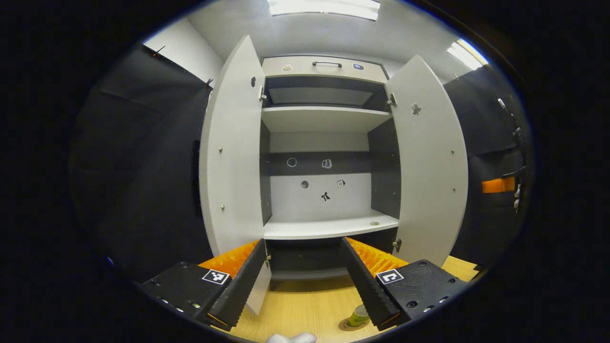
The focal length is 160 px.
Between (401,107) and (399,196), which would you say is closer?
(401,107)

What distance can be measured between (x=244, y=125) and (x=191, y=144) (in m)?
0.698

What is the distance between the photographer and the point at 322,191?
676mm

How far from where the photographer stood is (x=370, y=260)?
0.306ft

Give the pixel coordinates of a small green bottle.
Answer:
(358, 316)

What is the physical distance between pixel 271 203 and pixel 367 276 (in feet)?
2.052

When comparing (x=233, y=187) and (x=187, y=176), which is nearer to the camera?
(x=233, y=187)

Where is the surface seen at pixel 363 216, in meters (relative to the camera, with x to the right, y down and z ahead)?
(0.243, 0.203, 0.569)

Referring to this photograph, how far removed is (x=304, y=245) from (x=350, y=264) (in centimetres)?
62.3

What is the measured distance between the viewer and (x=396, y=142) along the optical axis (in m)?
0.454

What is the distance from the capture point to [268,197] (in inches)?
23.69

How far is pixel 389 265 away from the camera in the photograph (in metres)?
0.080

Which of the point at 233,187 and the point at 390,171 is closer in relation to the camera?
the point at 233,187

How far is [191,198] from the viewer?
696 millimetres

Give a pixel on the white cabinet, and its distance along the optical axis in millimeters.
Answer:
(329, 229), 461 millimeters

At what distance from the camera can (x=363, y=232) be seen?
427 mm

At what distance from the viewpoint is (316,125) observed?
0.605 meters

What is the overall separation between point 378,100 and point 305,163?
457 mm

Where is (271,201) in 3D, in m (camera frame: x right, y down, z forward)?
(-0.149, 0.145, 0.663)
